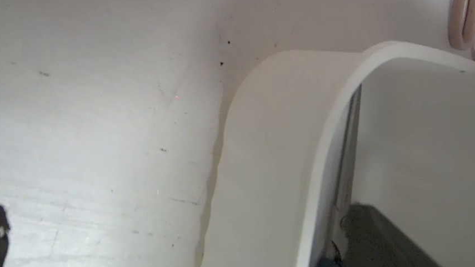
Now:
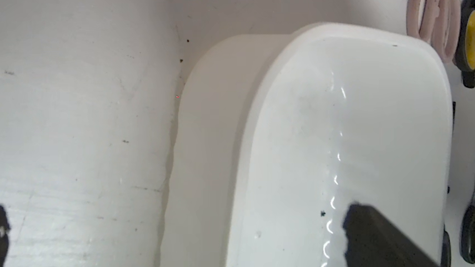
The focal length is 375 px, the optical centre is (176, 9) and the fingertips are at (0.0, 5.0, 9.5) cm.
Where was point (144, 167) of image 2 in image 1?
[182, 178]
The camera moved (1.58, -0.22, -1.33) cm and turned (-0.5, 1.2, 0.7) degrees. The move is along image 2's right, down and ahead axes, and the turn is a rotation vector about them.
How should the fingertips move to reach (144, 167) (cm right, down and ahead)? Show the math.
Same point in image 1: (182, 178)
Lens distortion: small
Corrected for the turn = (182, 178) rotated by (0.5, -1.2, -0.7) degrees = (176, 174)
Disparity in x = 176 - 144 = 32 px
Pixels from centre = 176 - 176 = 0 px
Depth = (focal length * move right - pixels from centre * move ahead) / disparity = (375 * 1.58 - 0 * (-1.33)) / 32 = (592.5 - 0) / 32 = 592.5 / 32 = 18.5 cm
Right of the camera: about -1.6 cm
Down from the camera: about 7.3 cm
From the fingertips = (right, down, depth) - fingertips = (-1.6, 7.3, 18.5) - (0.0, 5.0, 9.5) = (-1.6, 2.3, 9.0) cm
If I closed now, would that point be between the fingertips? no
